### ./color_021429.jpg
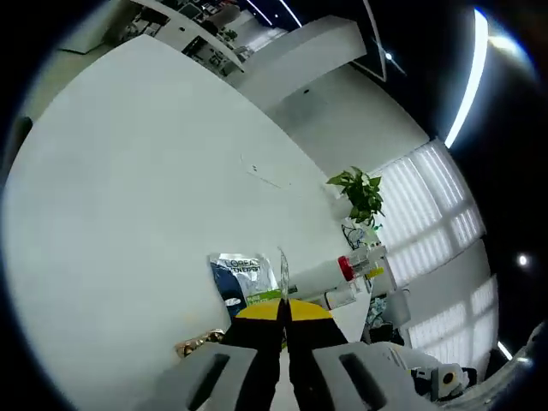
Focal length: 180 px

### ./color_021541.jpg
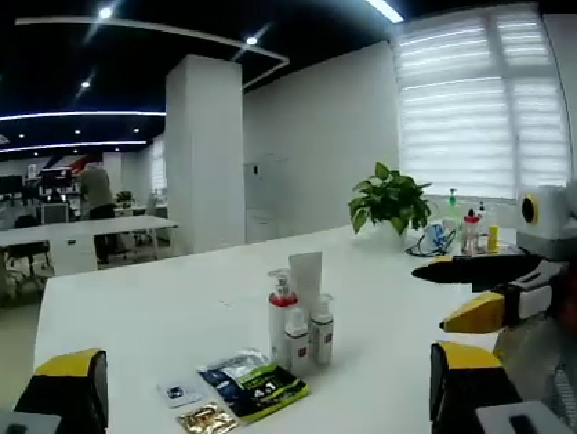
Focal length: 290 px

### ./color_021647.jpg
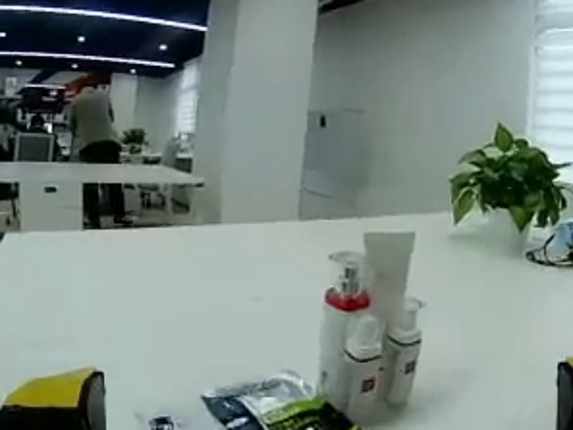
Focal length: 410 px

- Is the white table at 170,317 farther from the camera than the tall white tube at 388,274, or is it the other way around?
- the white table
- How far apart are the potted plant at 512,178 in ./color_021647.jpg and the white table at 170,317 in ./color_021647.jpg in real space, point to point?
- 94.7 cm
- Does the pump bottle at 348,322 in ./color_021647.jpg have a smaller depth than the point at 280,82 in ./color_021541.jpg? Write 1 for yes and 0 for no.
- 1
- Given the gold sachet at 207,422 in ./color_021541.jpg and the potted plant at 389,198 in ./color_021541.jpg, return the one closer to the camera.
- the gold sachet
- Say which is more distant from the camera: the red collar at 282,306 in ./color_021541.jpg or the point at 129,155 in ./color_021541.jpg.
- the point at 129,155 in ./color_021541.jpg
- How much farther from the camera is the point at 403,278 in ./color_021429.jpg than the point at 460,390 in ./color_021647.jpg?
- 158.1 cm
